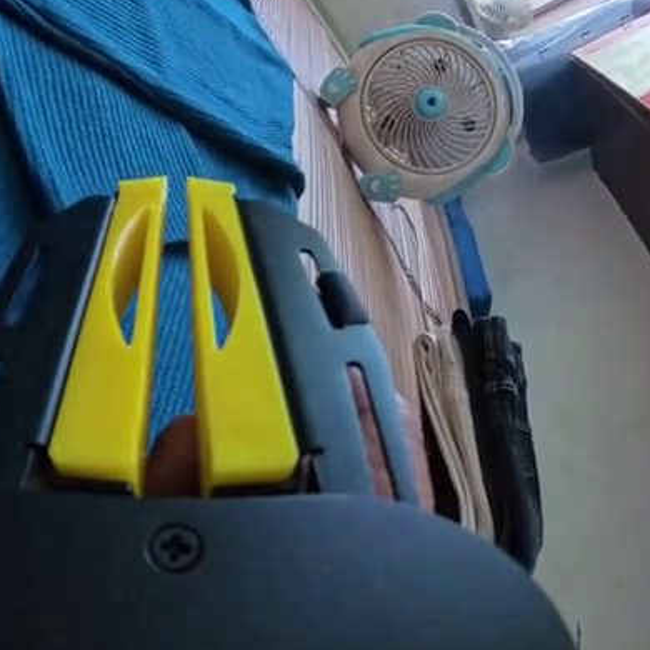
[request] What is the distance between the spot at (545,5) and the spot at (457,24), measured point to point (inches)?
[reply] Approx. 101.2 in.
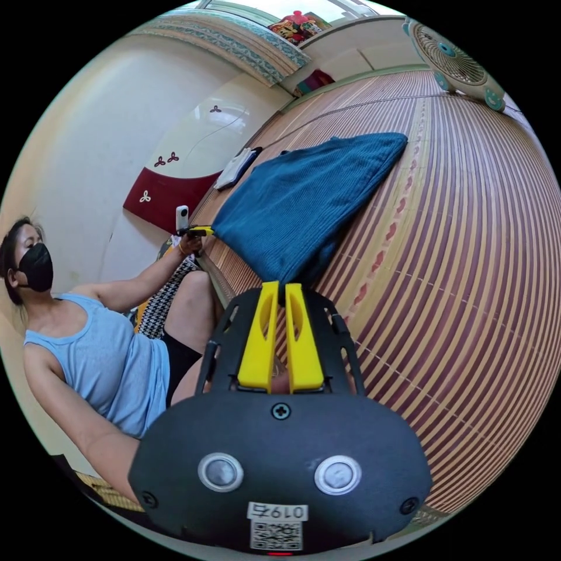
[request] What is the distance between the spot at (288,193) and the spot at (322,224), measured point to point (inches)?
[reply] Approx. 11.4 in.
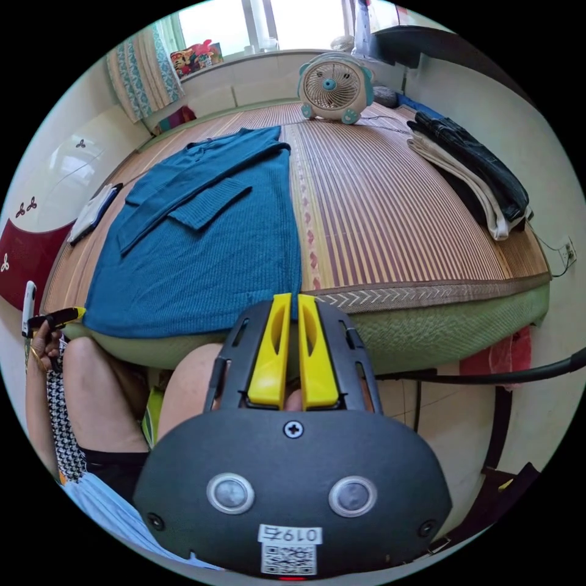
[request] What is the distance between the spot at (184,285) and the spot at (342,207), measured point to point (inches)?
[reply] Approx. 17.5 in.
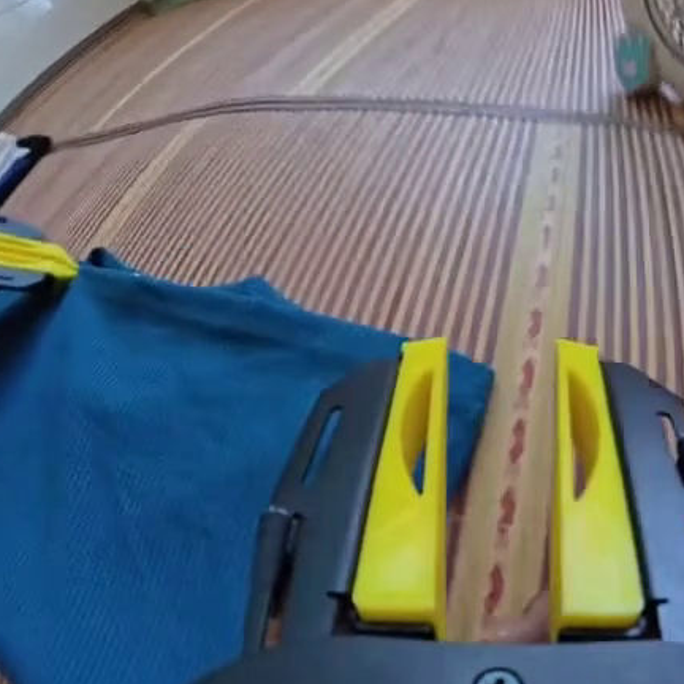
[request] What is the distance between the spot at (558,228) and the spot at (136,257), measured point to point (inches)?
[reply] Approx. 24.6 in.
